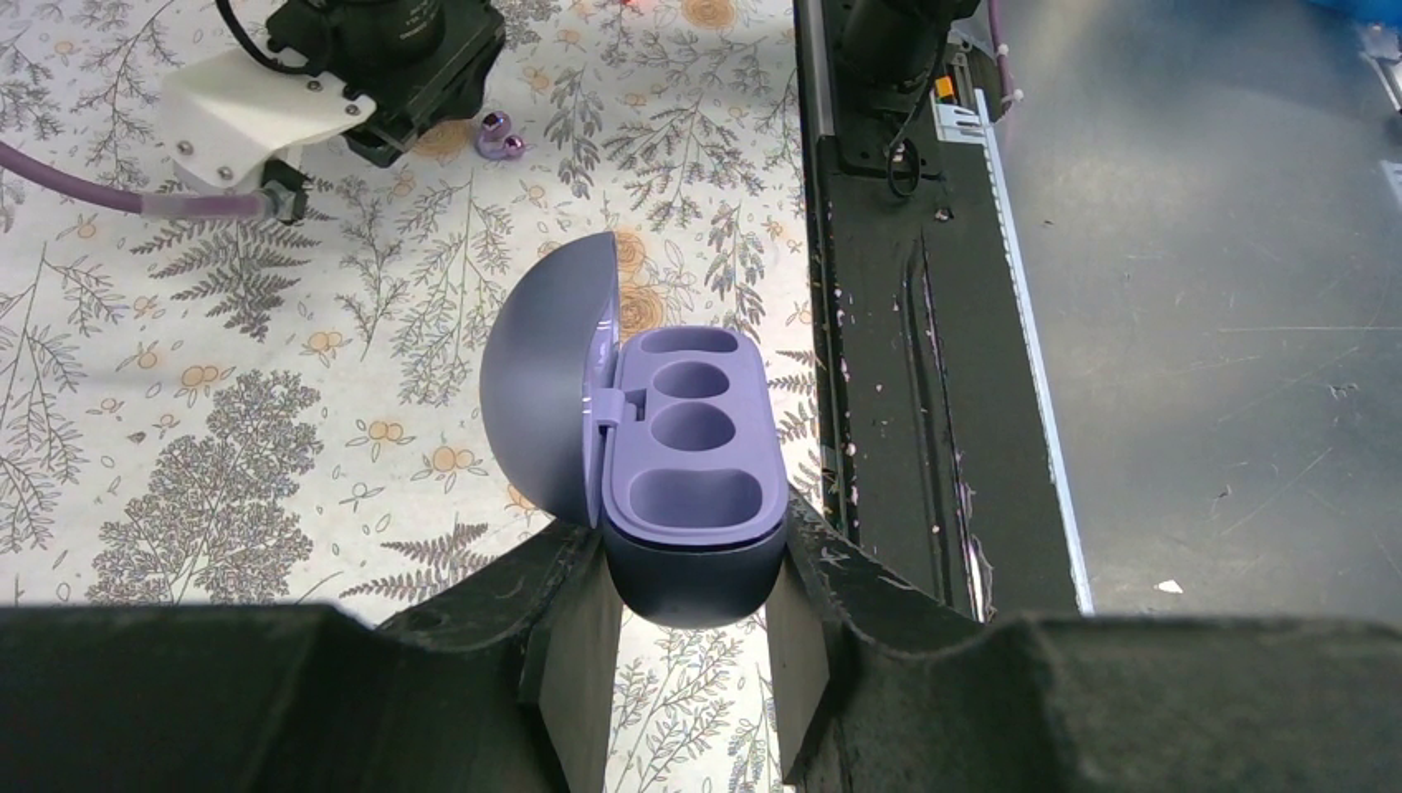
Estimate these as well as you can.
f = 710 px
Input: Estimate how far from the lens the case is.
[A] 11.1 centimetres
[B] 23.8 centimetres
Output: A
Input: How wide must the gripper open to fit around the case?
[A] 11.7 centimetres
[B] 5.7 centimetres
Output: B
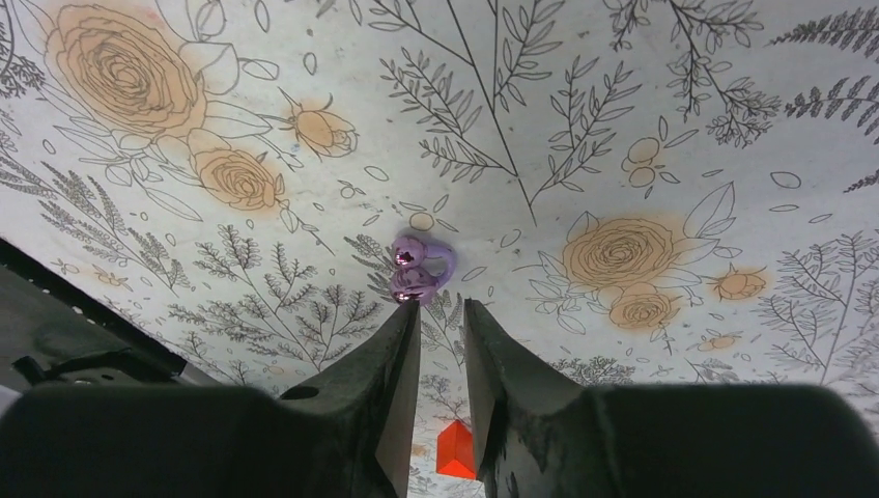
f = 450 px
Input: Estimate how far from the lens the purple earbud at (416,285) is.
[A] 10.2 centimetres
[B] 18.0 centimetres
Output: B
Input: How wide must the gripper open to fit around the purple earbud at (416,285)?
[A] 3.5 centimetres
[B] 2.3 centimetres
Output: B
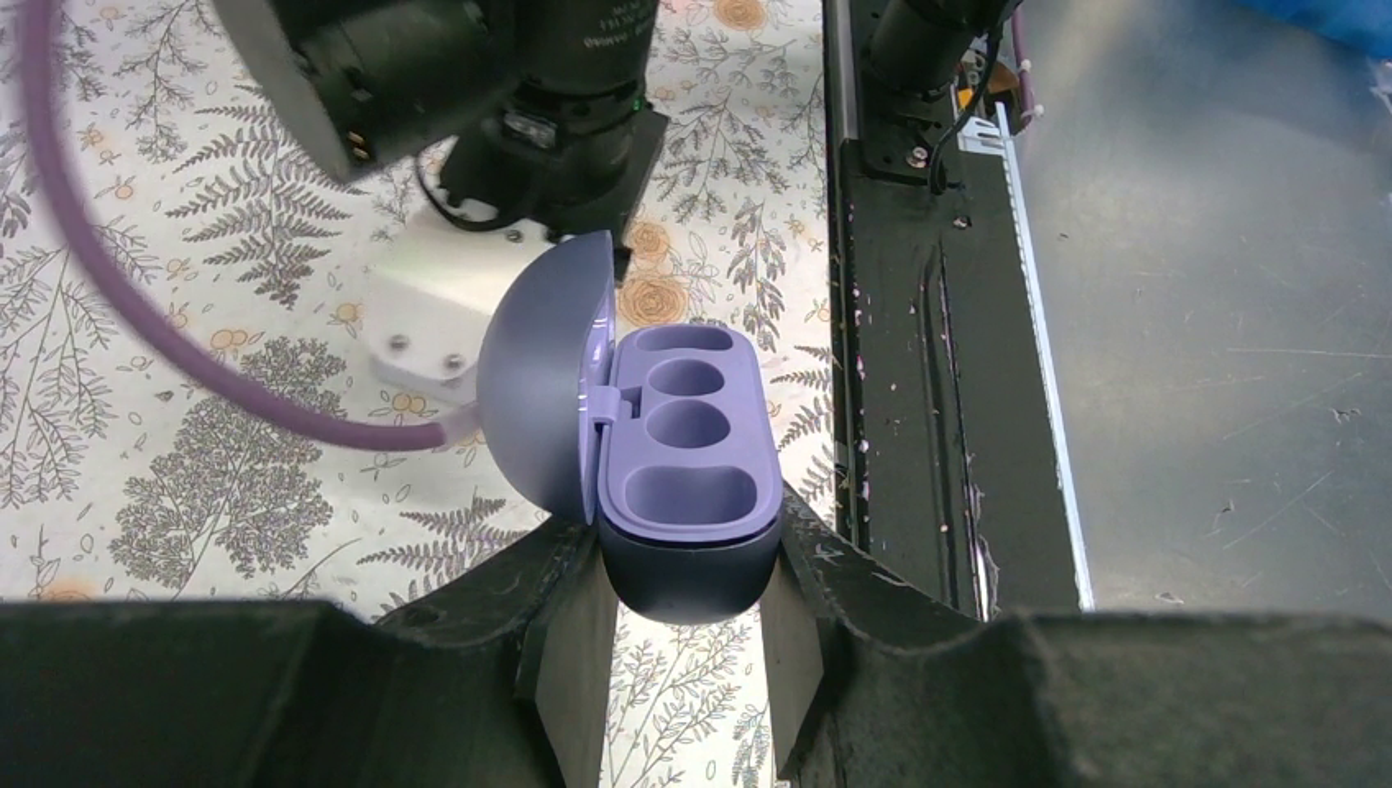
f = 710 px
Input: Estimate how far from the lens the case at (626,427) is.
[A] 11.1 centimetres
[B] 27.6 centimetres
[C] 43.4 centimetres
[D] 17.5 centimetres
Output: A
